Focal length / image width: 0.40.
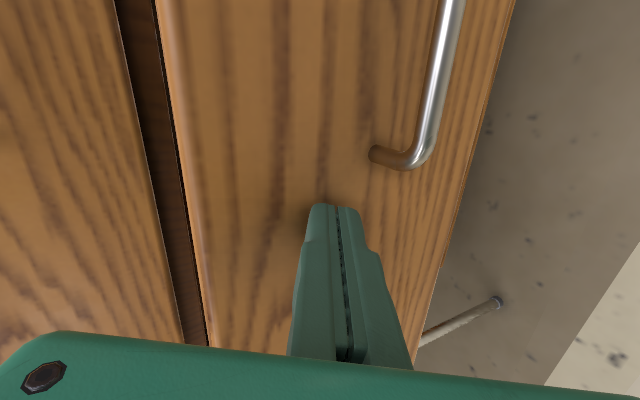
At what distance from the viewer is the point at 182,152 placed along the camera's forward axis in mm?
94

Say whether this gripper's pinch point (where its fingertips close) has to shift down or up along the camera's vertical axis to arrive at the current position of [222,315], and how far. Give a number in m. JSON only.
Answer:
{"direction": "down", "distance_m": 0.050}

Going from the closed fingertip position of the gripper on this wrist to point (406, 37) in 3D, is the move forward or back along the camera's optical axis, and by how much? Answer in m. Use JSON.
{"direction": "back", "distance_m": 0.026}

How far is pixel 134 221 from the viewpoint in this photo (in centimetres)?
20.1

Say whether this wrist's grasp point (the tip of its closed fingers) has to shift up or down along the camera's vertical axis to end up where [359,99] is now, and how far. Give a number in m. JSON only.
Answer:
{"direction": "up", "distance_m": 0.048}

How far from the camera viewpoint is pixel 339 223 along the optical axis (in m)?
0.111

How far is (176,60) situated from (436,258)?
20.2 cm

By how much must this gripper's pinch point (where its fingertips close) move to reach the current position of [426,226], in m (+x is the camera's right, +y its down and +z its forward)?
(0.067, 0.015, 0.037)

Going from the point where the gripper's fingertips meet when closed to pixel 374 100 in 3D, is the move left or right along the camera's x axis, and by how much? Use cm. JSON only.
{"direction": "right", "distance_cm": 1.9}

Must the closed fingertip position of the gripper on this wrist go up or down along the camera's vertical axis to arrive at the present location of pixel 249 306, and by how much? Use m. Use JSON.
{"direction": "down", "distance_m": 0.048}

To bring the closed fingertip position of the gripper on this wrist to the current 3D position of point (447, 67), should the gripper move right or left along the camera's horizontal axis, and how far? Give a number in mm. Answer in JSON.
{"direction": "right", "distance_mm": 39}

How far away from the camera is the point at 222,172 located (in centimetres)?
10.1

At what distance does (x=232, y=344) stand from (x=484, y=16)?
21.1 cm

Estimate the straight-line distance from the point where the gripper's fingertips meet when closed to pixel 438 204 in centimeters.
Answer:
8.2

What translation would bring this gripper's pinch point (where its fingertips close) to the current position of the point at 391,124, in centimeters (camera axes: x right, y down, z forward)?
(3.0, -4.1, -1.2)

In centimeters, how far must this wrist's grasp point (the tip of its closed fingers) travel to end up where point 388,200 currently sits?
3.5

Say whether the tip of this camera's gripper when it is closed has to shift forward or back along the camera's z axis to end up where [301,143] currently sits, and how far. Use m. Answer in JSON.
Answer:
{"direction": "back", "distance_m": 0.033}

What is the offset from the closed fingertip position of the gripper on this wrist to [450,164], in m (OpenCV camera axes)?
(0.077, -0.026, 0.026)

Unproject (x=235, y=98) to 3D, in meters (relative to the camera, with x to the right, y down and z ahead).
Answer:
(-0.029, -0.035, 0.094)

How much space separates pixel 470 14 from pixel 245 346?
20.3 cm
